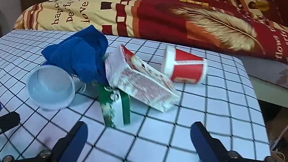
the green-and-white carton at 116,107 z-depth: 17.8 centimetres
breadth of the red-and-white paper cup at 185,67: 5.8 centimetres
